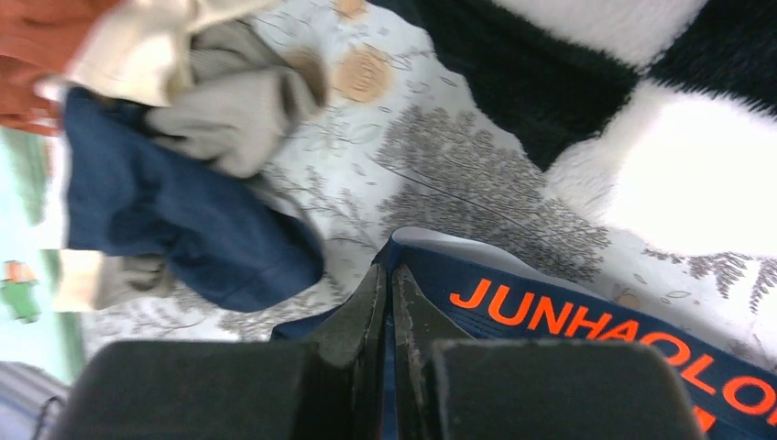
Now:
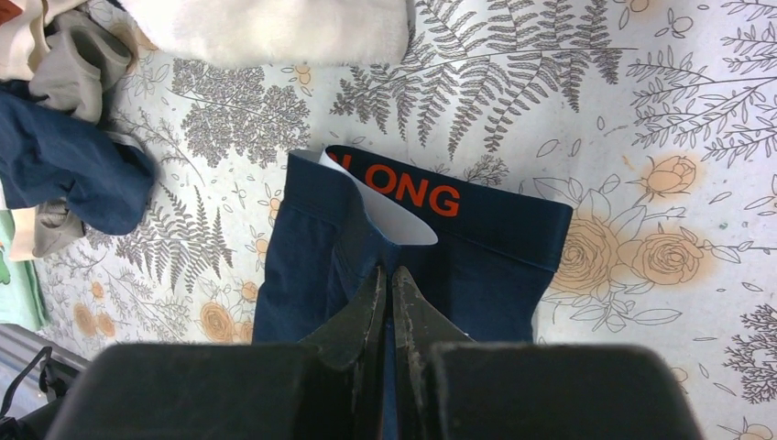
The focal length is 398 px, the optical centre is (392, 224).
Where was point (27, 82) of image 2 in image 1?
[145, 109]
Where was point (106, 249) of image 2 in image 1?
[203, 316]
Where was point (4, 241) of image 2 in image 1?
[40, 277]
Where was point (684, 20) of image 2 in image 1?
out of view
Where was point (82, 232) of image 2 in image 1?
[170, 289]
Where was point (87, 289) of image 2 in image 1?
hidden
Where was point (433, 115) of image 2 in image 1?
out of view
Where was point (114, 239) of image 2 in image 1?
[223, 311]
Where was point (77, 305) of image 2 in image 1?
hidden
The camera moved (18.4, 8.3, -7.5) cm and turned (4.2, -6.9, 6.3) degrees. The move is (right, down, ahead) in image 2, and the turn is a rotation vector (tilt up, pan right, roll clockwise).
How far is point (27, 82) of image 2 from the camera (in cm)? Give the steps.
Same point in image 1: (145, 109)
Lens distortion: small
Corrected for the turn = (145, 109) rotated by (-4.2, 6.9, -6.3) degrees = (202, 169)
Parallax in x = 202 - 27 = 175 px
Pixels from centre = 202 - 392 = -190 px
Depth = (focal length * move right - pixels from centre * move ahead) / parallax = (398 * 18.4 - (-190) * (-7.5)) / 175 = (7323.2 - 1425) / 175 = 5898.2 / 175 = 33.7 cm
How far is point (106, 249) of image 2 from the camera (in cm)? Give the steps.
Same point in image 1: (203, 316)
Lens distortion: small
Corrected for the turn = (203, 316) rotated by (-4.2, 6.9, -6.3) degrees = (268, 359)
Parallax in x = 268 - 106 = 162 px
Pixels from centre = 268 - 392 = -124 px
Depth = (focal length * move right - pixels from centre * move ahead) / parallax = (398 * 18.4 - (-124) * (-7.5)) / 162 = (7323.2 - 930) / 162 = 6393.2 / 162 = 39.5 cm
